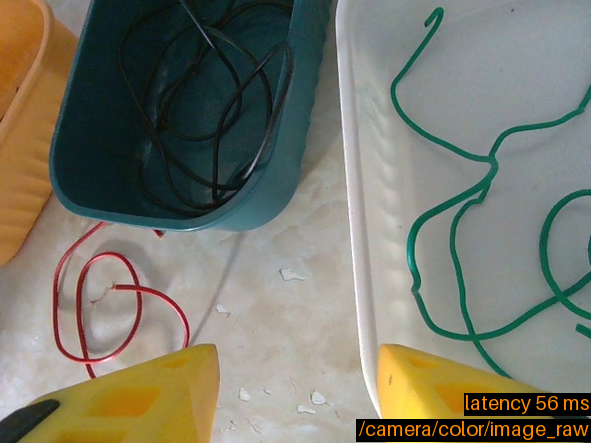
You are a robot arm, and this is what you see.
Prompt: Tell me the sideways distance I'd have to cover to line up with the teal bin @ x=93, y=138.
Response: Close to 14.0 cm to the left.

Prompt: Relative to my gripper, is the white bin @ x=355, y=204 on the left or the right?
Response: That's right.

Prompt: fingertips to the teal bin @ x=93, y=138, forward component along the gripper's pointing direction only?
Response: 18.2 cm in the pointing direction.

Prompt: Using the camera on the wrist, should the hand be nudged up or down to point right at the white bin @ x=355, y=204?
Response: Go up to aim at the white bin @ x=355, y=204.

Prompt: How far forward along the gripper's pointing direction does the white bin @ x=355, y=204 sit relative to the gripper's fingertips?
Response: 6.9 cm ahead.

